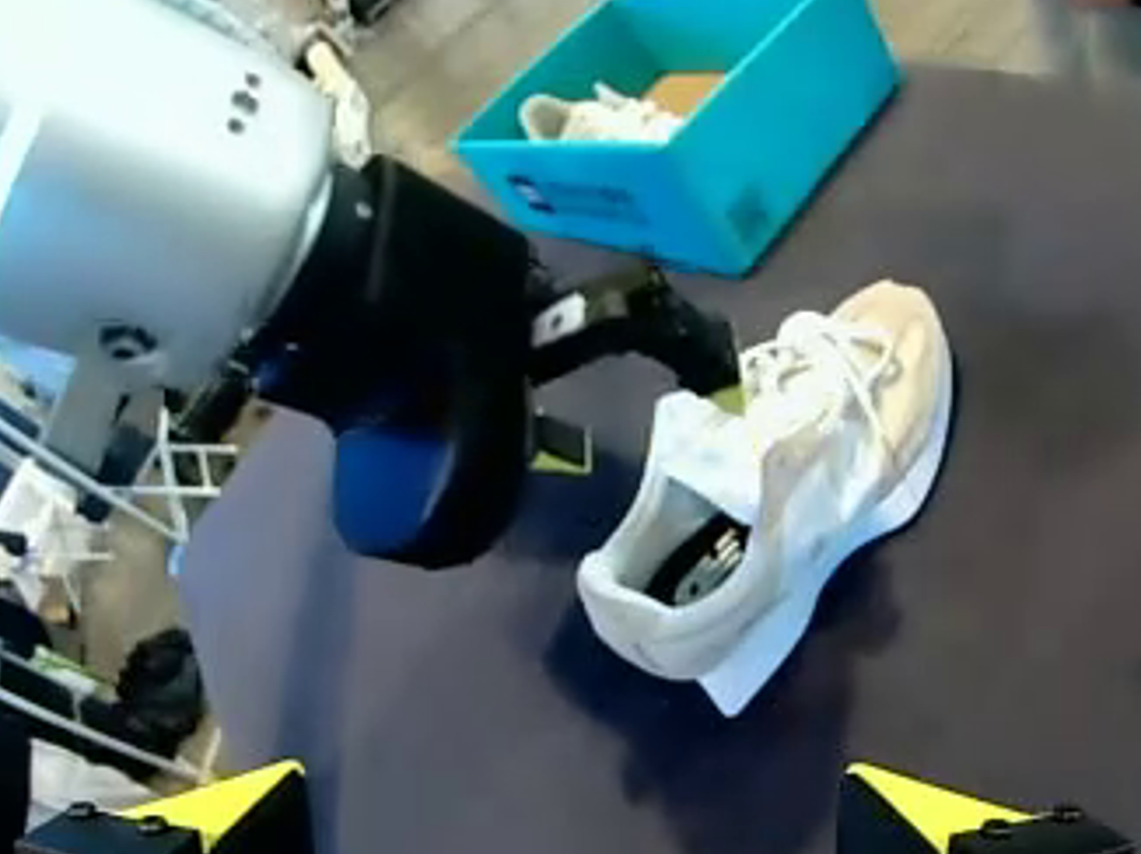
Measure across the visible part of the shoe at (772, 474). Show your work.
Real span ≈ 13.1 cm
Edge pixels: (682, 394), (857, 550)
Apparent span = √((857 - 682)² + (550 - 394)²) = 234 px
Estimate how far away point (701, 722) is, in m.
0.413
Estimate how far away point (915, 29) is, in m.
1.903
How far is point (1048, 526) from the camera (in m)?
0.346
